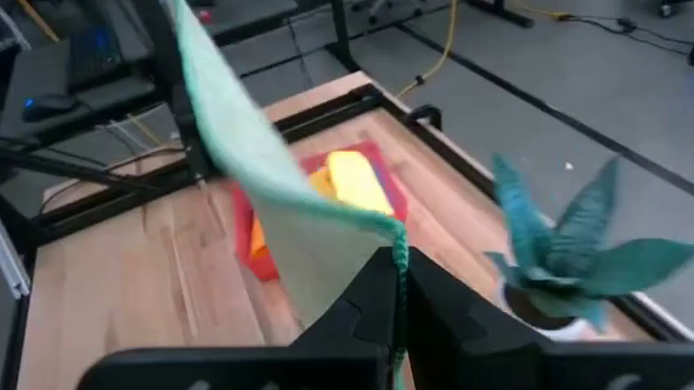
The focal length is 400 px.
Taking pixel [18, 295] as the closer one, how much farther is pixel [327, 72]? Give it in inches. 89.5
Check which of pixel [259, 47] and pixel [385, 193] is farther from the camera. pixel [259, 47]
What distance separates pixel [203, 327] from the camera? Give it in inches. 21.9
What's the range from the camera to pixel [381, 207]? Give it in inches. 22.6
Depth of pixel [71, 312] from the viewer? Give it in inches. 24.1
